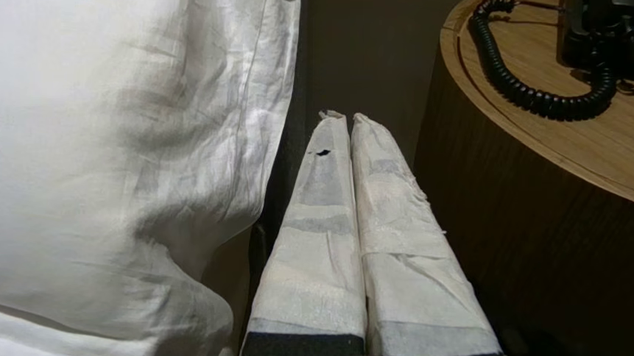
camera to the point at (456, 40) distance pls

0.436 m

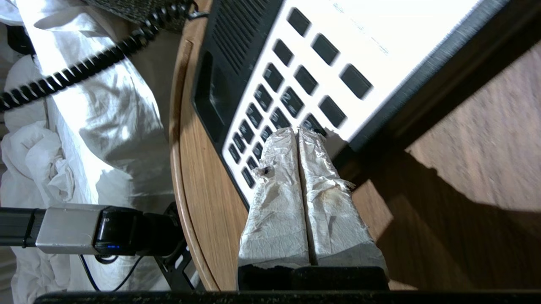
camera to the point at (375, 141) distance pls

0.121 m

